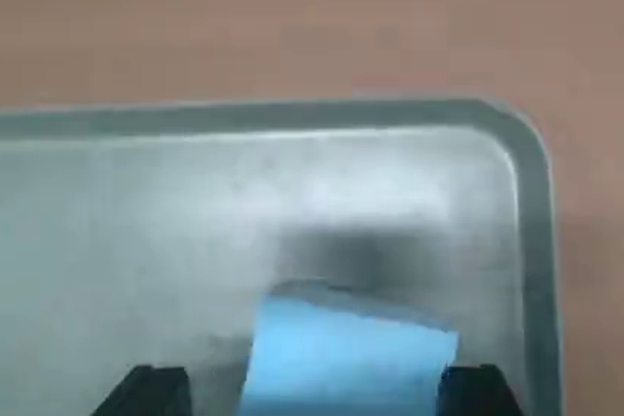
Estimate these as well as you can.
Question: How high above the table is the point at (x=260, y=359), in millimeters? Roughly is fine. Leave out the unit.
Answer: 62

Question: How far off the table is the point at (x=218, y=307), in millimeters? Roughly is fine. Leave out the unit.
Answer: 0

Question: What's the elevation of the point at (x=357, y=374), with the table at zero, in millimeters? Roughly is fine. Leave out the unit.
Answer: 62

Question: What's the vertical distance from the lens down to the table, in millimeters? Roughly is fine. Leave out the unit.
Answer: 240

